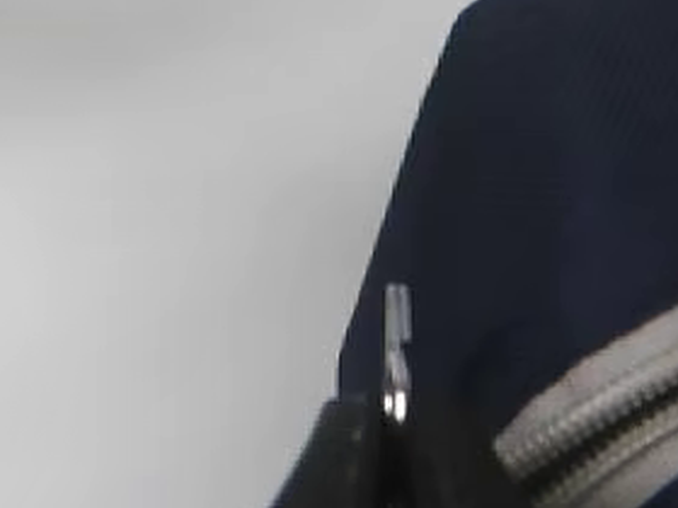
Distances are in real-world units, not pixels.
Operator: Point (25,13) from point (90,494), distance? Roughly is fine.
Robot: 0.25 m
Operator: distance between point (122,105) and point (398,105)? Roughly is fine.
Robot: 0.11 m
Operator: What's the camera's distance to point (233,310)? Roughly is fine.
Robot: 0.42 m
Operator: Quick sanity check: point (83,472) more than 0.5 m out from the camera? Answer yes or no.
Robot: no
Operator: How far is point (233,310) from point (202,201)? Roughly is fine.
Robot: 0.05 m
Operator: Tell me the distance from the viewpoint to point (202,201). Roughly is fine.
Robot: 0.45 m
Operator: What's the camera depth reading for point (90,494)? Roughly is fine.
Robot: 0.38 m
